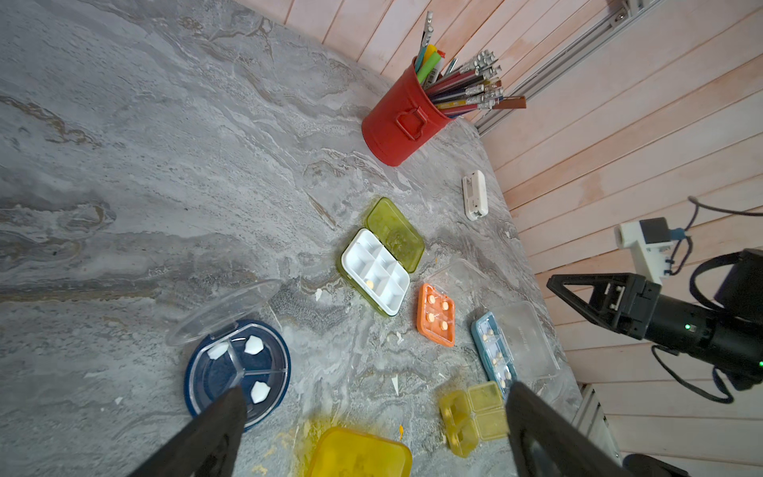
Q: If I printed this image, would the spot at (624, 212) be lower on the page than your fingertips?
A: No.
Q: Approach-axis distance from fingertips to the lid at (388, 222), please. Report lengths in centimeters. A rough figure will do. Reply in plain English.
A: 29 centimetres forward.
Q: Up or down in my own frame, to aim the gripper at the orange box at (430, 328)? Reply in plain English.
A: Shift down.
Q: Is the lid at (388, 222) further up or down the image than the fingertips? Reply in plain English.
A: The lid at (388, 222) is further up in the image.
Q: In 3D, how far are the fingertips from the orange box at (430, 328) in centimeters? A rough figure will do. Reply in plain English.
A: About 27 centimetres straight-line.
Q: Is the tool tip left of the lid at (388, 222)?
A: yes
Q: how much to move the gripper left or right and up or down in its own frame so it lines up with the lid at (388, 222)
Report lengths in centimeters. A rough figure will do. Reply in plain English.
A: You'd move 2 centimetres right and 6 centimetres down.
